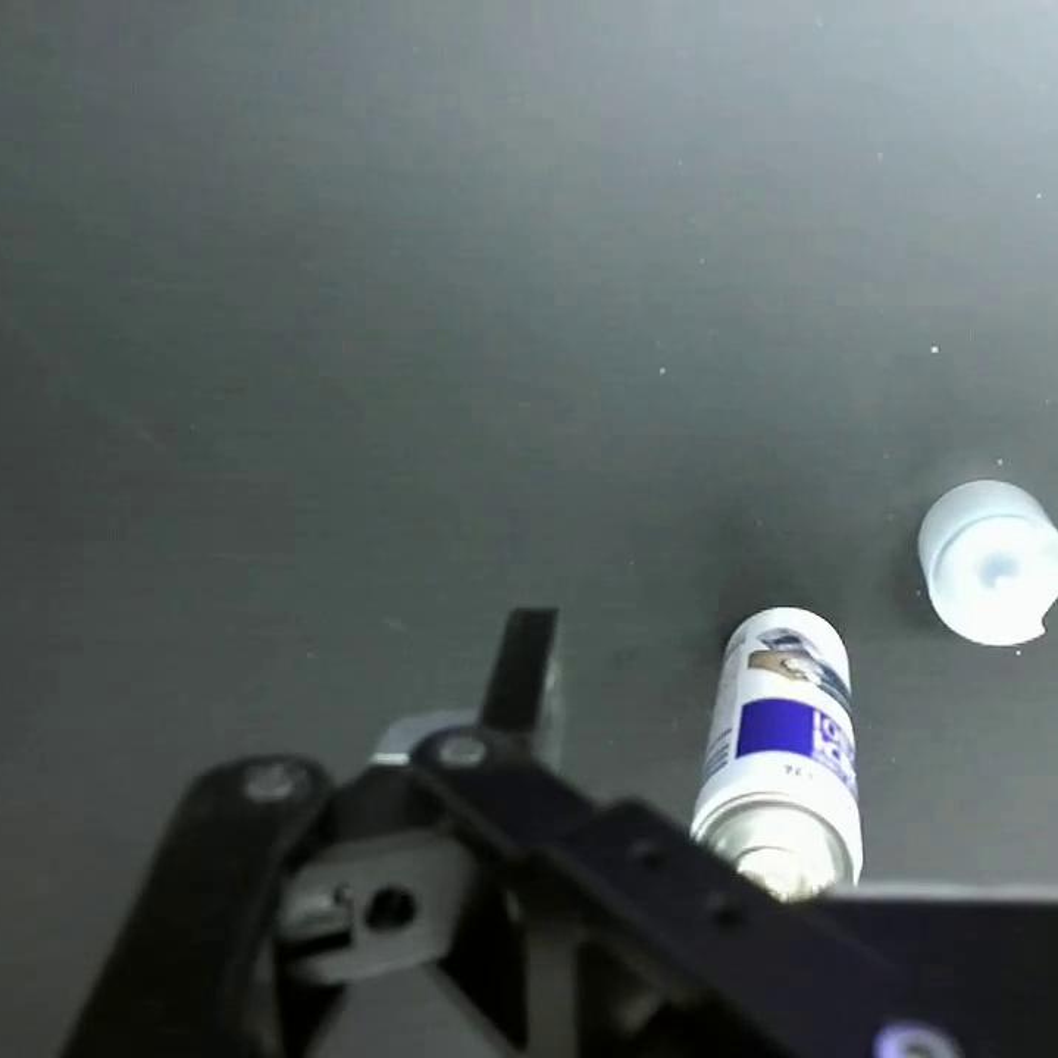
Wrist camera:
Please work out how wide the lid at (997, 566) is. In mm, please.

59 millimeters

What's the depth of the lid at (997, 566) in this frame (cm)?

44.9 centimeters

